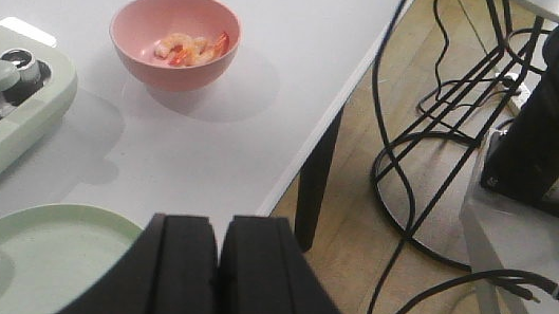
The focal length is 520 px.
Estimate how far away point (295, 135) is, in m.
0.517
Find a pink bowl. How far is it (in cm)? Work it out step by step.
Position in the image: (149, 18)
Edge pixels: (113, 41), (238, 41)
Apparent size = 238 - 113 = 125 px
Physical size ~ 12.9 cm
Distance = focal length * physical size / apparent size = 520 * 12.9 / 125 = 53.7 cm
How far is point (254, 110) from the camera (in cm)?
53.9
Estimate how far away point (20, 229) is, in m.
0.410
